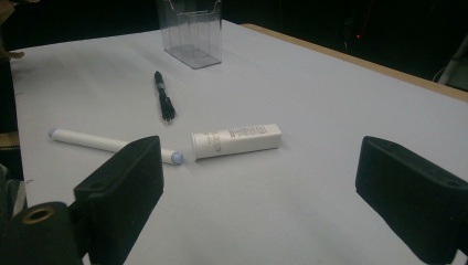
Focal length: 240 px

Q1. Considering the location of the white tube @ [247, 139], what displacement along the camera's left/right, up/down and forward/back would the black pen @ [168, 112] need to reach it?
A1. right: 91 mm; down: 31 mm; back: 54 mm

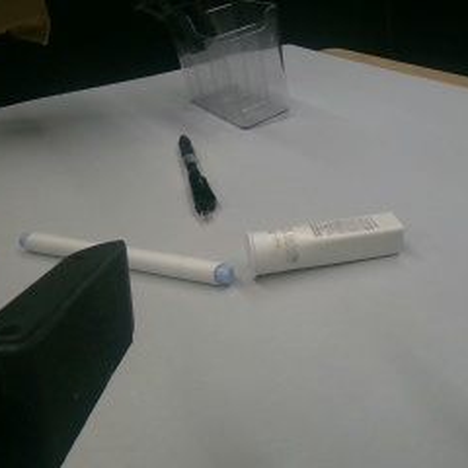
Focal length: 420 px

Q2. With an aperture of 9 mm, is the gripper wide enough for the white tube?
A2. no

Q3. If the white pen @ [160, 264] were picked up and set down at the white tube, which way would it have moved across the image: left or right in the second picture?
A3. right

